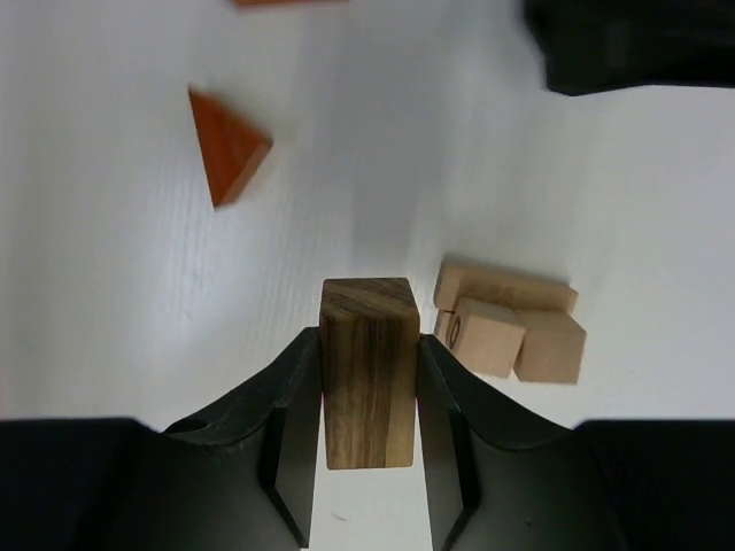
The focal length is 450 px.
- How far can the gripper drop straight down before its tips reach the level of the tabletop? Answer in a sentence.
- The tips are 114 mm up.
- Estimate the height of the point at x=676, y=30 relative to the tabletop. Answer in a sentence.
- Its height is 128 mm.
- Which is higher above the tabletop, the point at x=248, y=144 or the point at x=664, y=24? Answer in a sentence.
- It's the point at x=664, y=24.
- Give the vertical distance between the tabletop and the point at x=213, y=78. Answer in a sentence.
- Its height is 0 mm.
